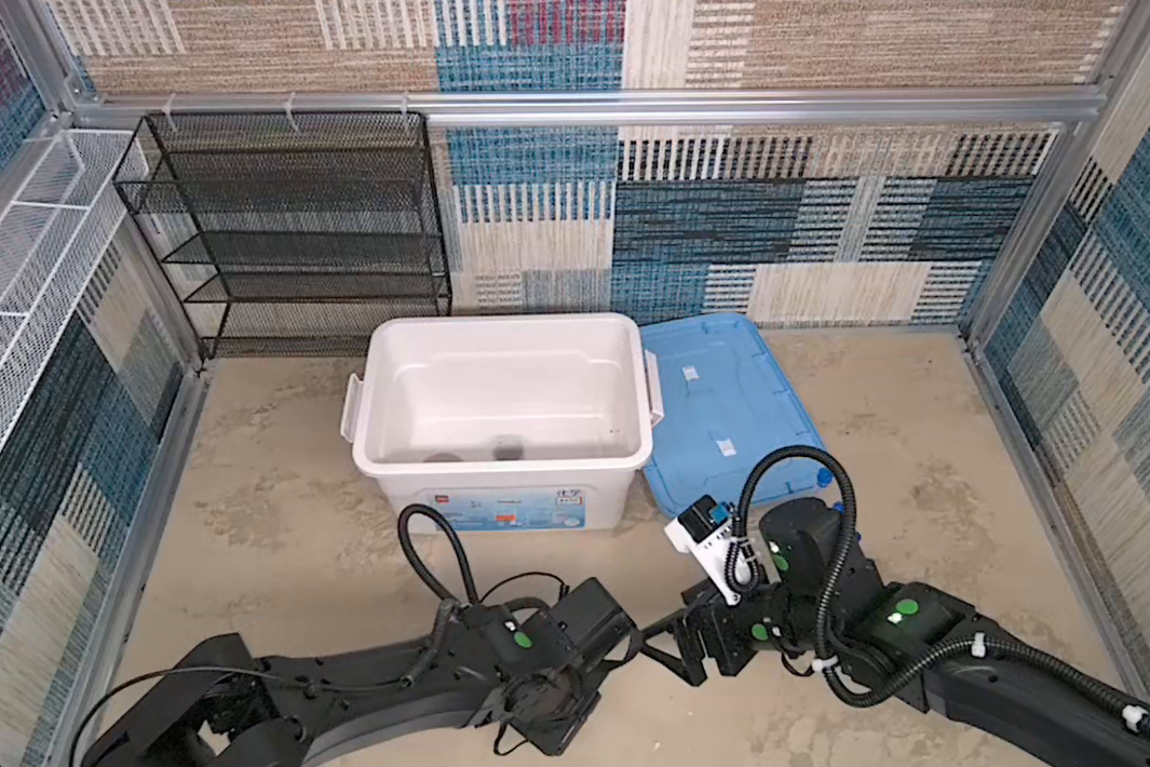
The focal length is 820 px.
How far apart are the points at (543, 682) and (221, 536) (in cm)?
57.4
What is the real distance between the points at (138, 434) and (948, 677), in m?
1.019
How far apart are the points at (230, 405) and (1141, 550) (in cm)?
117.7
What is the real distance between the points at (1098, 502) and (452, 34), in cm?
96.4
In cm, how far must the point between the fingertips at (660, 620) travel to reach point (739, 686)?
11.3
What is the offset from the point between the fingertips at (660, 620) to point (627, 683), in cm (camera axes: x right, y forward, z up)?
-2.2, 11.3, -9.8
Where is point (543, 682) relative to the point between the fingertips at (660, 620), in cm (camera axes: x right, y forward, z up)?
-11.1, -18.4, -0.1
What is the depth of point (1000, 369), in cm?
123.6
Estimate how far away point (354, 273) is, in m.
1.172
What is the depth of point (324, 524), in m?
1.042
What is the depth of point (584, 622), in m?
0.668
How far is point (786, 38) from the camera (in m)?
0.941
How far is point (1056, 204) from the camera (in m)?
1.090
